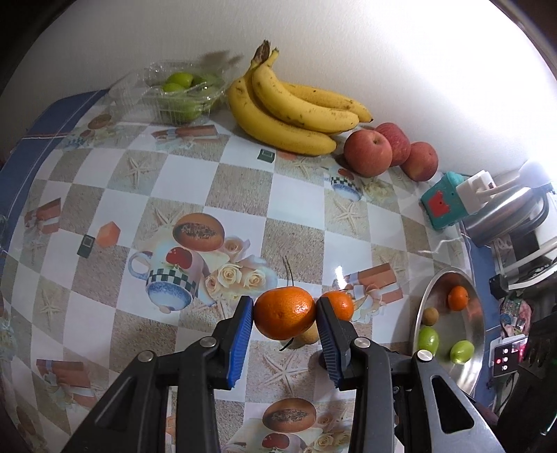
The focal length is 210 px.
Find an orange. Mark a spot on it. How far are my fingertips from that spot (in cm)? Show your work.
Where the fingertips would meet: pixel (281, 301), depth ≈ 13.1 cm
Orange: pixel (283, 312), depth ≈ 11.0 cm
Forward = object depth - fingertip depth = 11.0 - 13.1 = -2.1 cm
Right of the fingertips ≈ 0.1 cm
Down from the fingertips ≈ 0.1 cm
Straight-line distance = √(forward² + right² + down²) = √((-2.1)² + 0.1² + 0.1²) = 2.1 cm
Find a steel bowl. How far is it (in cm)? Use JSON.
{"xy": [455, 326], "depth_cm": 25.2}
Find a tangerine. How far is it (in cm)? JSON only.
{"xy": [341, 301], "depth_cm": 18.0}
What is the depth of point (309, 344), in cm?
17.8
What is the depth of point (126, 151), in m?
0.205
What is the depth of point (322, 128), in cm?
24.8
